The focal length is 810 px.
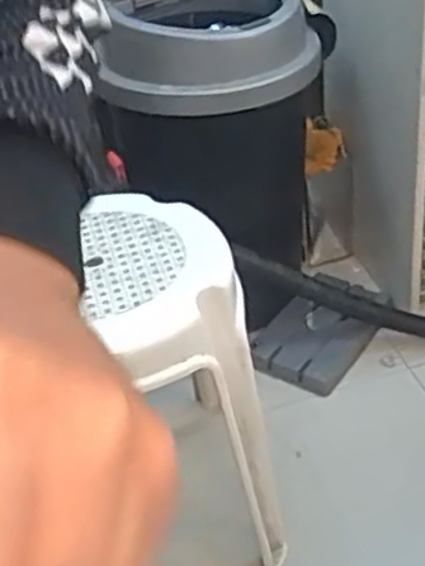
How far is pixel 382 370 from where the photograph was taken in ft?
4.731

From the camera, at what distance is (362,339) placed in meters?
1.462

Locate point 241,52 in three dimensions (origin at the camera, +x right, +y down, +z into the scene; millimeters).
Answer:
(48, -372, 1276)

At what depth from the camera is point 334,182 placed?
159.8cm

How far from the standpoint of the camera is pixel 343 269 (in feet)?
5.519

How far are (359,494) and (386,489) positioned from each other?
0.163 ft

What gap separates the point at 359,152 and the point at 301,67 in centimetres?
28.3

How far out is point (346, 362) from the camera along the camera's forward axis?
4.760ft

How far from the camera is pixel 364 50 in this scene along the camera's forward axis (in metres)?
1.372

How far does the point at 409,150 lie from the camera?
4.323 ft

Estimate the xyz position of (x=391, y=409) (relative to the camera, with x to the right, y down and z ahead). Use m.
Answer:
(0.308, 0.214, 1.395)

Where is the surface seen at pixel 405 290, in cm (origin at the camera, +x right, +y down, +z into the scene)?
(35.9, 1.3, 149.0)

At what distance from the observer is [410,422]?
1.366 m

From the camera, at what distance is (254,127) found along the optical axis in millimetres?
1377
